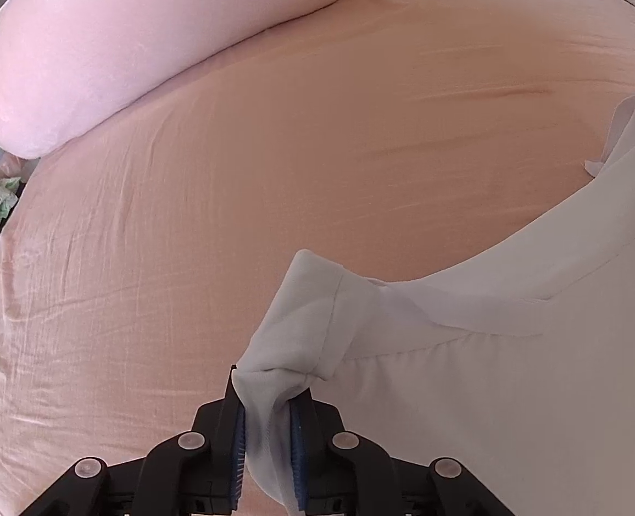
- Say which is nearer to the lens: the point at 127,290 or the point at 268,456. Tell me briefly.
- The point at 268,456, it seems.
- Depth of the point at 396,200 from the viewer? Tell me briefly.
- Maybe 22.4 cm.
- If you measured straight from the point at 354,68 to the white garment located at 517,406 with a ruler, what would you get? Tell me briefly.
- About 33.7 cm.
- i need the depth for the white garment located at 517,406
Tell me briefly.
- It's roughly 12.1 cm from the lens.
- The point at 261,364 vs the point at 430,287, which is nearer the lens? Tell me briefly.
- The point at 261,364 is in front.
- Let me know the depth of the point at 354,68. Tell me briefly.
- The depth is 32.4 cm.
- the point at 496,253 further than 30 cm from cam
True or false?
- False
